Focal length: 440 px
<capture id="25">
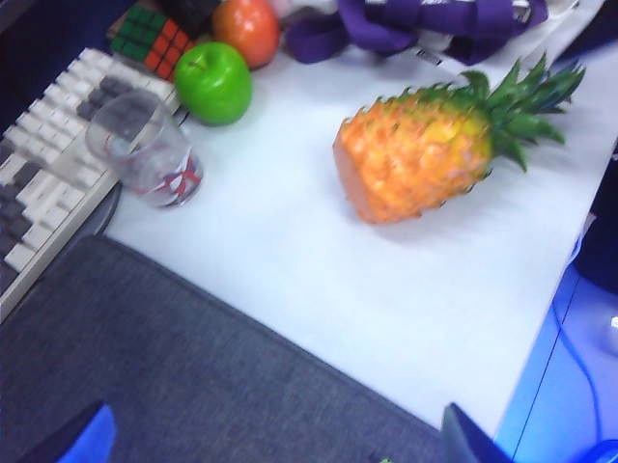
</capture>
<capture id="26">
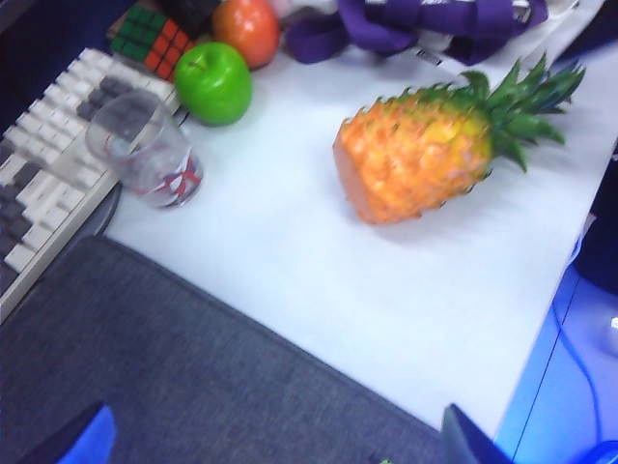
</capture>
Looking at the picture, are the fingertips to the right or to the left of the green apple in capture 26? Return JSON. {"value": "right"}
